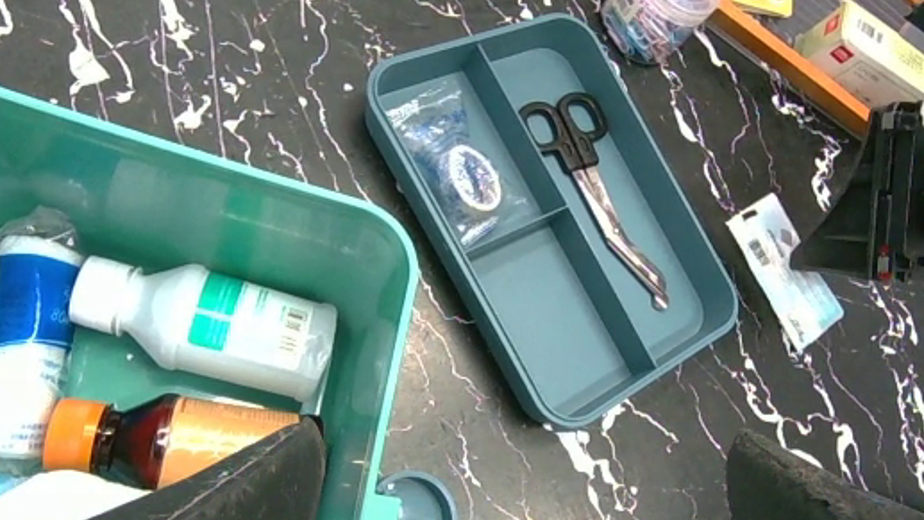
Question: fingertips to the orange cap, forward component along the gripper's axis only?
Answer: About 6.4 centimetres along the axis.

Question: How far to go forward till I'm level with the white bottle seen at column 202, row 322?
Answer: The white bottle seen at column 202, row 322: 10.7 centimetres.

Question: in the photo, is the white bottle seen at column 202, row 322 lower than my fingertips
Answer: No.

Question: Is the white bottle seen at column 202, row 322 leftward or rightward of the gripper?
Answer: Left, as far as I can tell.

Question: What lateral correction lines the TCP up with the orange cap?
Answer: Just about 16.8 centimetres left.

